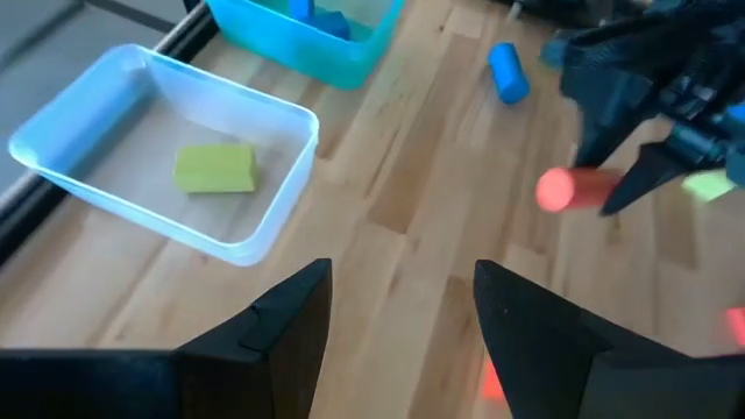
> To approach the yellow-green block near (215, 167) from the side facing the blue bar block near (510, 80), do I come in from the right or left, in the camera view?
Right.
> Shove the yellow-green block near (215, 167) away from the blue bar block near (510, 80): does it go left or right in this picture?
Left.
